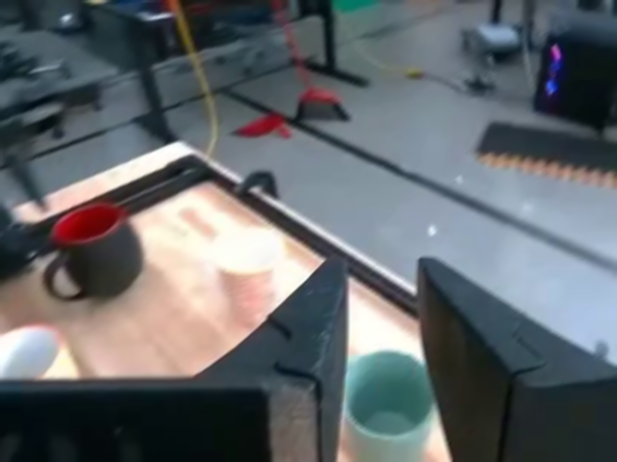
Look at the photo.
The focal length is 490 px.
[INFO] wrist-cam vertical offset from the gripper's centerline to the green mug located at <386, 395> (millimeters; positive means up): -307
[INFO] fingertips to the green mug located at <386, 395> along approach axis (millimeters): 293
